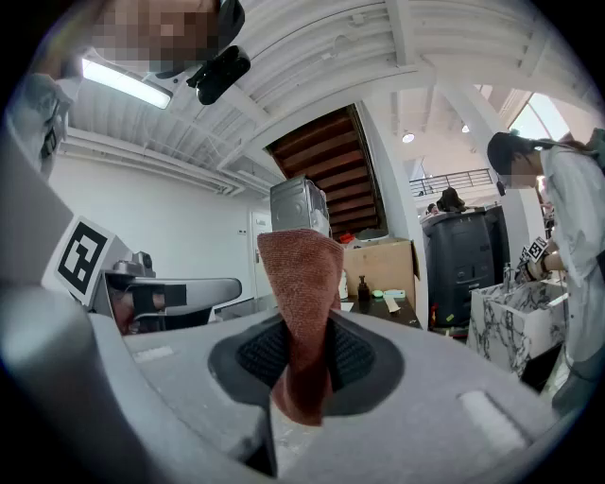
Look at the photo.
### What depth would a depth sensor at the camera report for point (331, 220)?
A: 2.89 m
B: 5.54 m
A: 2.89 m

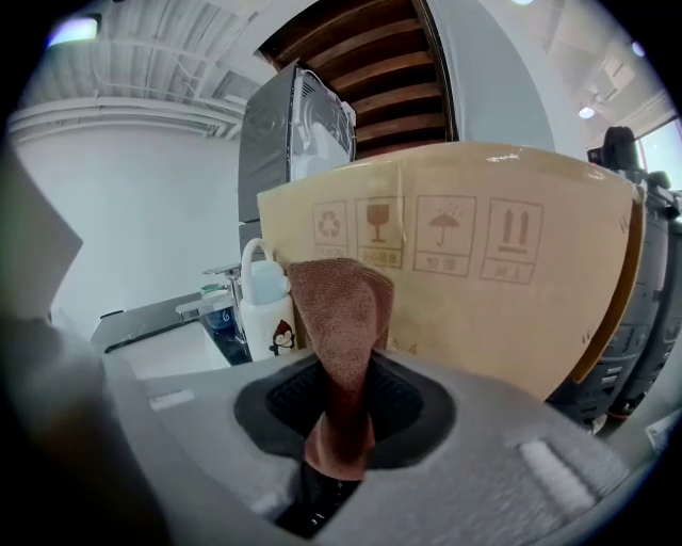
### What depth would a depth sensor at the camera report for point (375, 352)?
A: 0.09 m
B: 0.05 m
A: 0.09 m

